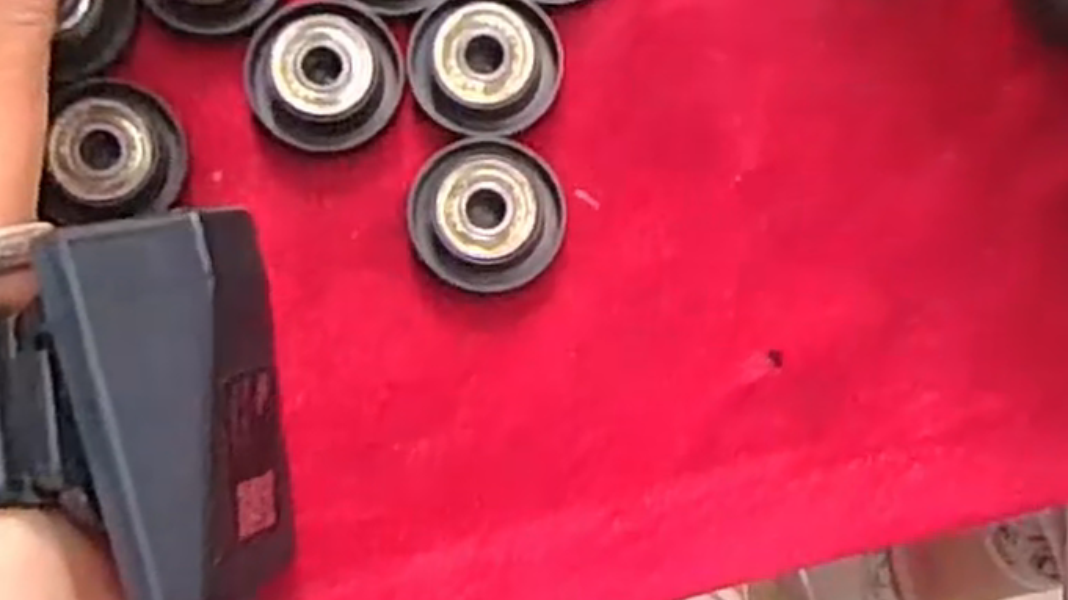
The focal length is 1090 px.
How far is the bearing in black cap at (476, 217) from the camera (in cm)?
23.5
